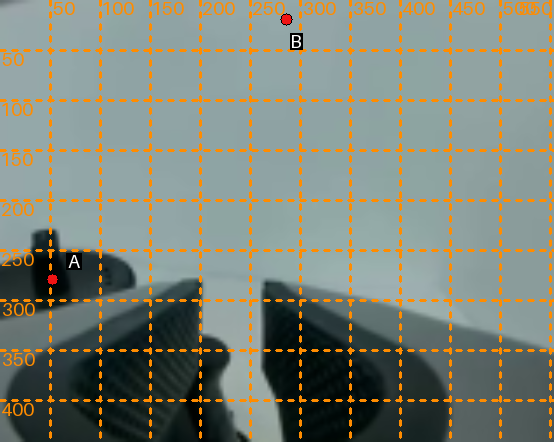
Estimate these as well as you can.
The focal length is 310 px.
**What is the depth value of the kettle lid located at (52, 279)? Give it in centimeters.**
I'd say 15.3 cm.

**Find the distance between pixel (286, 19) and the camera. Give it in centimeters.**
44.3 cm.

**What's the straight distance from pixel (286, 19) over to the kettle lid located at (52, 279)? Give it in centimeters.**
Approximately 49.1 cm.

